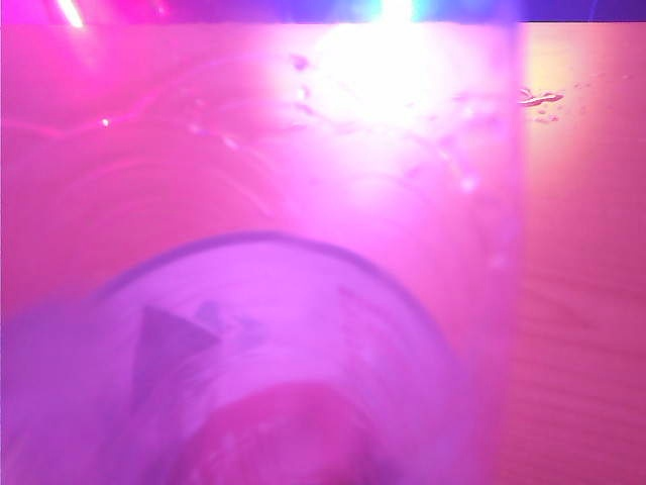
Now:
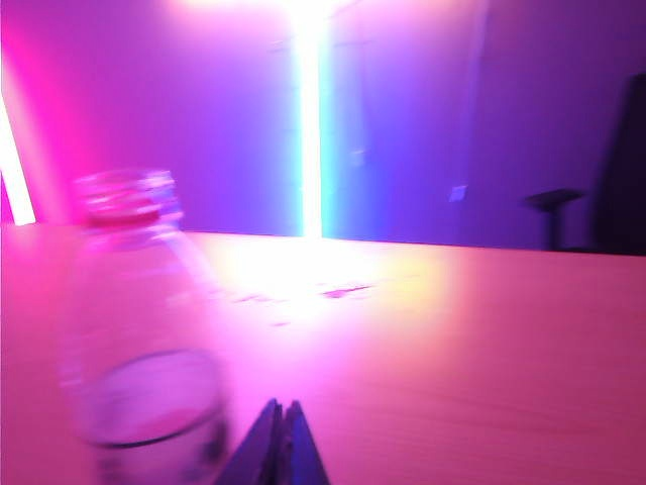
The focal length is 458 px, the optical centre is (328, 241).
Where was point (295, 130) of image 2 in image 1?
out of view
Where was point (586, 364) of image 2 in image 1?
out of view
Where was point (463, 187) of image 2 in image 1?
out of view
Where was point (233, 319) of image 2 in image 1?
[329, 164]
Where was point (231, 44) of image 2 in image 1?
out of view
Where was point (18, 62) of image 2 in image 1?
out of view
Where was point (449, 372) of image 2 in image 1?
out of view
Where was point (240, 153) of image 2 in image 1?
out of view
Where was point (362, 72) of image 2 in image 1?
out of view
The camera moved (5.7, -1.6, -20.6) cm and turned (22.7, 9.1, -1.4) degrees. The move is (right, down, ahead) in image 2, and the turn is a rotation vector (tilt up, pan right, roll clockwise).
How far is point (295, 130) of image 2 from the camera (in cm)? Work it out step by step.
Match in image 1: out of view, so can't triangulate
Depth by eye ≈ 185.3 cm
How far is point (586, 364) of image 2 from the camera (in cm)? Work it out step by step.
Match in image 1: out of view, so can't triangulate
Depth by eye ≈ 42.6 cm
